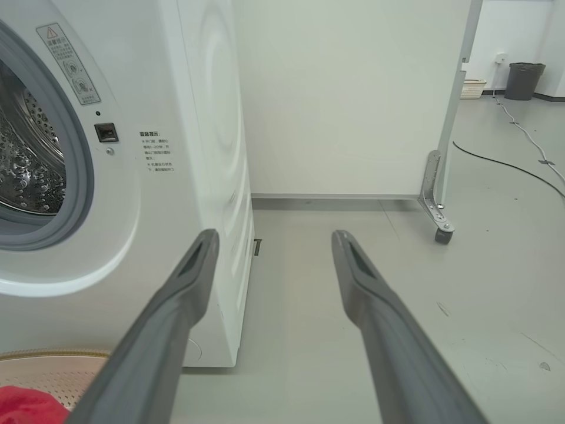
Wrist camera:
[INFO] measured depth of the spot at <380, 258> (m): 0.82
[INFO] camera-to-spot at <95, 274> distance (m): 0.40
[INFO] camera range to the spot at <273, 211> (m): 1.05
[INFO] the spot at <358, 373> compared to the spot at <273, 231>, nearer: spot at <358, 373>
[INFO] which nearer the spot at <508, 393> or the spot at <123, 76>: spot at <123, 76>
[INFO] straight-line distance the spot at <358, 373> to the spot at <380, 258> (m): 0.35
